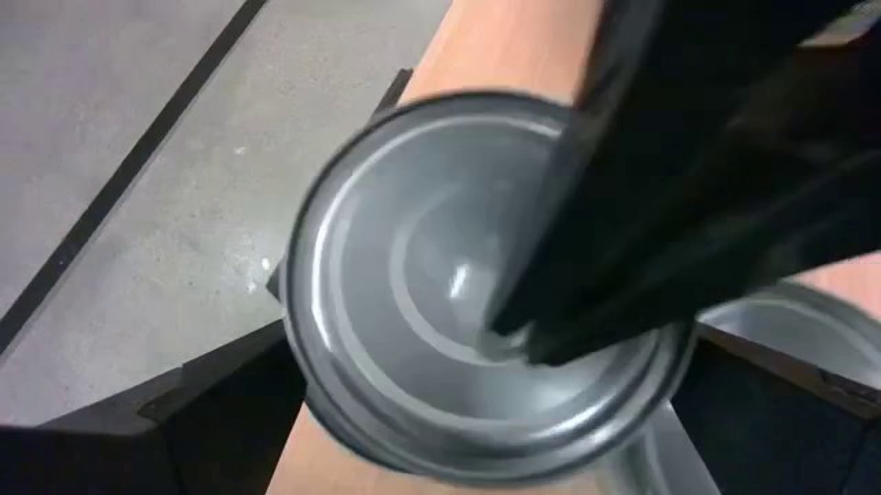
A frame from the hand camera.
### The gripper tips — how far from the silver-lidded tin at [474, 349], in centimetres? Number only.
2.6

